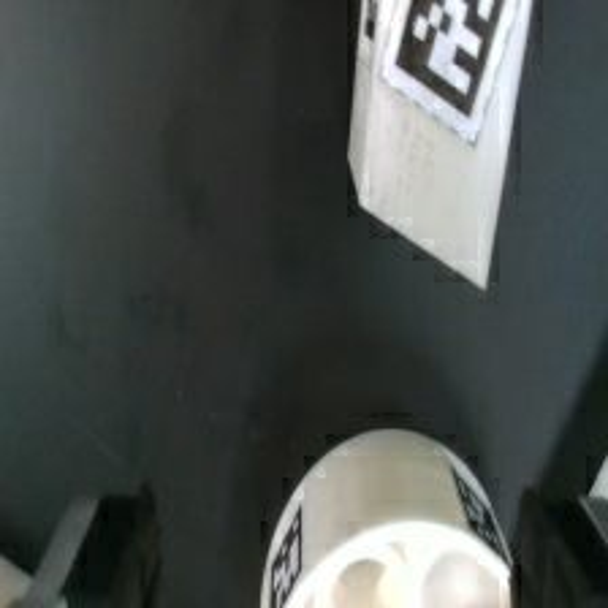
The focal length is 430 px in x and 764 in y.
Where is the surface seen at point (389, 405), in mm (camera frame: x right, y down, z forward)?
(30, 22, 159)

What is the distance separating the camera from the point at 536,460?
164 millimetres

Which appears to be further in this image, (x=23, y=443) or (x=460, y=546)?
(x=23, y=443)

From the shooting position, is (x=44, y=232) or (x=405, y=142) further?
(x=44, y=232)

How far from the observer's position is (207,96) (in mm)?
136

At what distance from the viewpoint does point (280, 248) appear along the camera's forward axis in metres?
0.15

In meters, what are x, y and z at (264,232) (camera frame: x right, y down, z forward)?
(-0.015, -0.013, 0.145)

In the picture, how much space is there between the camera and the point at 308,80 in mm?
135

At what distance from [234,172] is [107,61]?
1.69 inches

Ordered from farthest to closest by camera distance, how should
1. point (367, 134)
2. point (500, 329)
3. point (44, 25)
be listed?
1. point (500, 329)
2. point (44, 25)
3. point (367, 134)

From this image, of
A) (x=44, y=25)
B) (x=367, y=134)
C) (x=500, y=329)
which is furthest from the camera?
(x=500, y=329)

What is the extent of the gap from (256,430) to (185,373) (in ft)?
0.09

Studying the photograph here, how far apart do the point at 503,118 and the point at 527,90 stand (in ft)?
0.14

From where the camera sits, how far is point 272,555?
0.17m

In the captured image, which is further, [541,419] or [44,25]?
[541,419]

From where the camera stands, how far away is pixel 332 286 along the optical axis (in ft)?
0.49

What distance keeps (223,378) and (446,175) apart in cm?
8.9

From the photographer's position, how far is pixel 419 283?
0.490 ft

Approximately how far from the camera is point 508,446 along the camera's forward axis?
0.533ft

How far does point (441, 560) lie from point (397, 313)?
0.06 meters

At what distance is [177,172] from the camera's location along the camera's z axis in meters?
0.14

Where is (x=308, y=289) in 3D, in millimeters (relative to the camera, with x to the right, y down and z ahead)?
(0, -2, 149)

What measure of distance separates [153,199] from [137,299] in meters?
0.02
